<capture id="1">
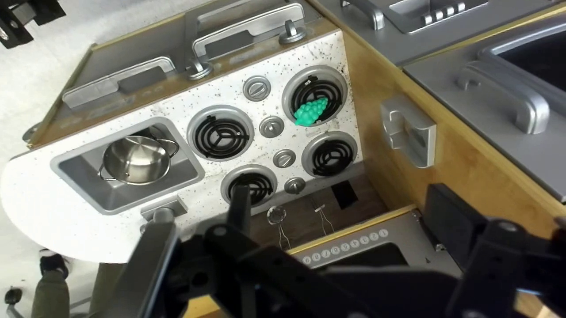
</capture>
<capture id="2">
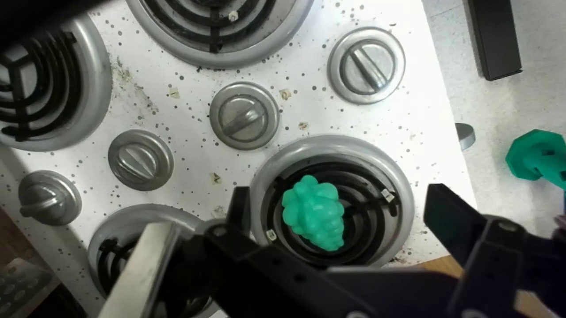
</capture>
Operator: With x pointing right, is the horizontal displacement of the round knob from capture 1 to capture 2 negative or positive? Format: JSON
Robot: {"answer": "negative"}
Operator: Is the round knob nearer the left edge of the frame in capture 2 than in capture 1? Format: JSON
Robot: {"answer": "yes"}
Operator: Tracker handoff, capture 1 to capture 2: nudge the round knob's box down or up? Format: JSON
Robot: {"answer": "down"}
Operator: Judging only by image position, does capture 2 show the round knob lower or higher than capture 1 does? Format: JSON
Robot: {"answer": "lower"}
